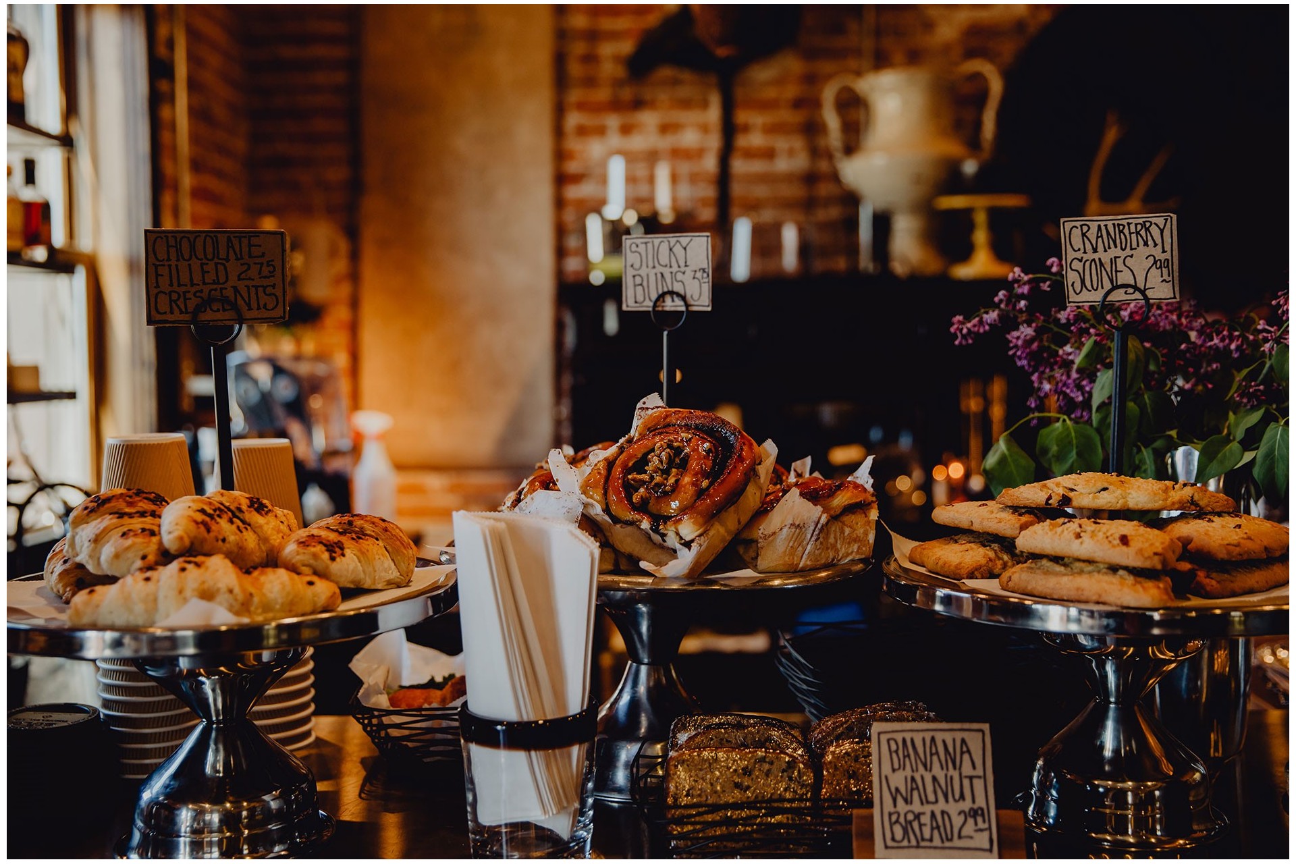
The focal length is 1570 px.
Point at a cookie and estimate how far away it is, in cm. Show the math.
Pixel: (1115, 495)
Endpoints: (1001, 493), (1236, 505)
Apparent size = √((1236 - 1001)² + (505 - 493)²) = 235 px
True size ≈ 14.7 cm
Depth = focal length · true size / apparent size = 1570 · 14.7 / 235 = 98.2 cm
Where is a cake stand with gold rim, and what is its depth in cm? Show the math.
Pixel: (659, 651)
Endpoints: (594, 793), (860, 559)
Apparent size = √((860 - 594)² + (793 - 559)²) = 354 px
True size ≈ 23.5 cm
Depth = focal length · true size / apparent size = 1570 · 23.5 / 354 = 104.2 cm
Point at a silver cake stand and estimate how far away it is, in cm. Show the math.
Pixel: (1116, 728)
Endpoints: (891, 557), (1194, 845)
Apparent size = √((1194 - 891)² + (845 - 557)²) = 418 px
True size ≈ 25.5 cm
Depth = focal length · true size / apparent size = 1570 · 25.5 / 418 = 95.8 cm
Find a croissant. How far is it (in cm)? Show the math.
Pixel: (202, 586)
Endpoints: (70, 604), (335, 586)
Apparent size = √((335 - 70)² + (604 - 586)²) = 266 px
True size ≈ 15.0 cm
Depth = focal length · true size / apparent size = 1570 · 15.0 / 266 = 88.5 cm
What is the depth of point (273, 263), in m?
1.047
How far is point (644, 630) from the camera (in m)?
1.046
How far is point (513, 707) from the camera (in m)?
0.875
